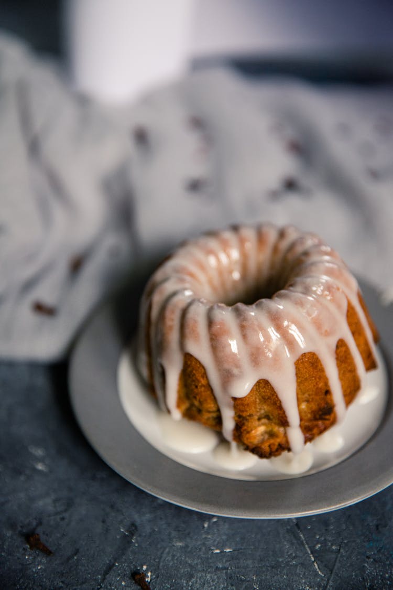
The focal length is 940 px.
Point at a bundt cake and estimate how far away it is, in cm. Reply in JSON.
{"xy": [255, 336], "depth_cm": 59.7}
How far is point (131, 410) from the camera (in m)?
0.657
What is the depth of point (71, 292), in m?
0.779
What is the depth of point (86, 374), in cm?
67.3
